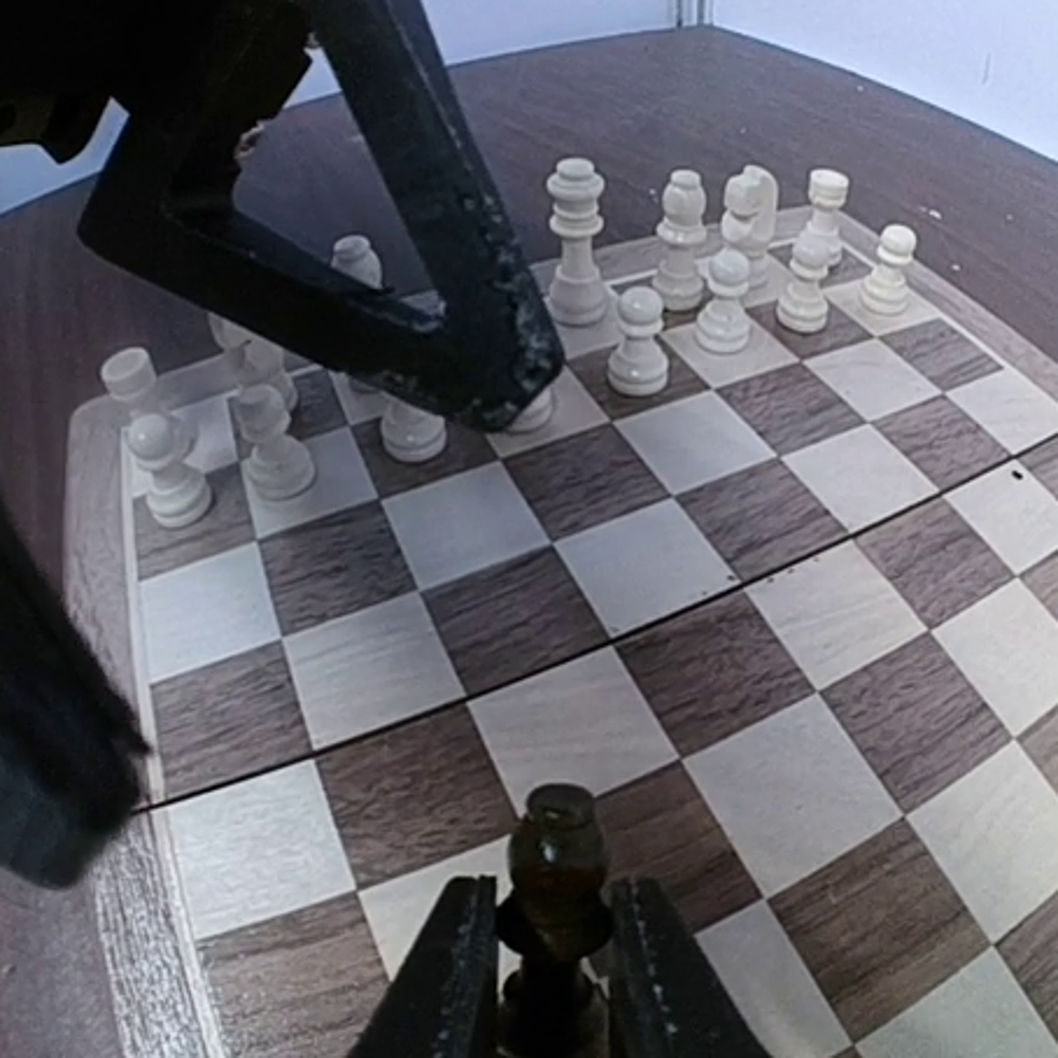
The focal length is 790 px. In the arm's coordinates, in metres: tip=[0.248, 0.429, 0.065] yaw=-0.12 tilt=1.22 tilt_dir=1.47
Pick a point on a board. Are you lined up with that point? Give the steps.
Board: at (835, 604)
Spot straight below the gripper: (555, 915)
Error right in the picture ~ 0.057 m
Error up in the picture ~ 0.068 m
Picture right, in the arm's axes = (cos(yaw), sin(yaw)) = (cos(-0.12), sin(-0.12)) = (0.993, -0.120)
Picture up, in the arm's axes = (-sin(yaw), cos(yaw)) = (0.120, 0.993)
Move = error right * picture right + error up * picture up = 0.057 * (0.993, -0.120) + 0.068 * (0.120, 0.993) = (0.065, 0.061) m
Target = tip + move = (0.248, 0.429) + (0.065, 0.061) = (0.313, 0.490) m
Length of the move = sqrt(0.065**2 + 0.061**2) = 0.089 m
Lined up (within 0.02 m)? 0.089 >= 0.02, so no
